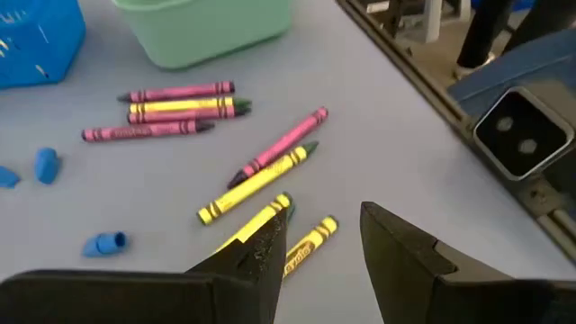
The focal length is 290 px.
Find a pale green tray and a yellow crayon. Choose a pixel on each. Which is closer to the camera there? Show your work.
Pale green tray: at (189, 31), depth ~ 22.7 cm
Yellow crayon: at (297, 156), depth ~ 19.1 cm
Depths: 19.1 < 22.7
Closer to the camera: yellow crayon
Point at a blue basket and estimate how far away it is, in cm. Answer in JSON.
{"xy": [42, 26], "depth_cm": 21.4}
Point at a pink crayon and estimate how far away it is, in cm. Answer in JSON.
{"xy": [315, 120], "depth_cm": 21.1}
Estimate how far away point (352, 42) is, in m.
0.283
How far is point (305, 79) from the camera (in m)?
0.248
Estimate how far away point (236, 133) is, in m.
0.212
